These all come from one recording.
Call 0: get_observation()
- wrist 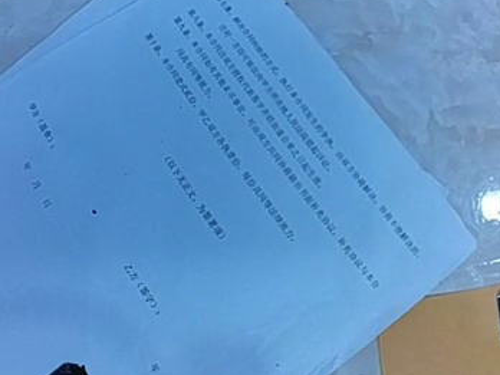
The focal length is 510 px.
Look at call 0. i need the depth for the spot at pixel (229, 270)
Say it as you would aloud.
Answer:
Two hundred thirty-five millimetres.
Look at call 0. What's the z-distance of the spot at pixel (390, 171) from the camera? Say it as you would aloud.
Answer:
Two hundred fifty-two millimetres.
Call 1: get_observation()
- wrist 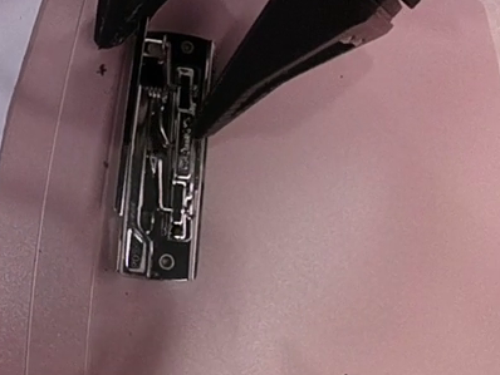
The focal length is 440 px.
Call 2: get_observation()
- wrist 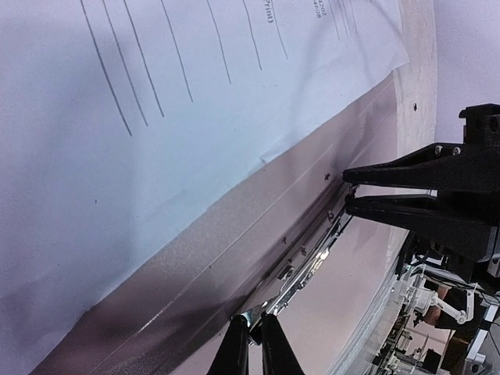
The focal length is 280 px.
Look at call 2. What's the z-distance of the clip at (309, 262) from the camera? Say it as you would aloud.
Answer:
One hundred twenty-three millimetres.
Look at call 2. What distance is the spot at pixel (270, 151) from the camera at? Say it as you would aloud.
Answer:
Ninety-two millimetres.
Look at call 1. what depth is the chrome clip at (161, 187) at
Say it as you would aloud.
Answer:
One hundred fifty-five millimetres.
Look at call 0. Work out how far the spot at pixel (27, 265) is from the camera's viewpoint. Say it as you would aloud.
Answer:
Two hundred twenty-seven millimetres.
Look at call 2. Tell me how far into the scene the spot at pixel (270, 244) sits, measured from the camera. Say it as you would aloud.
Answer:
One hundred seven millimetres.
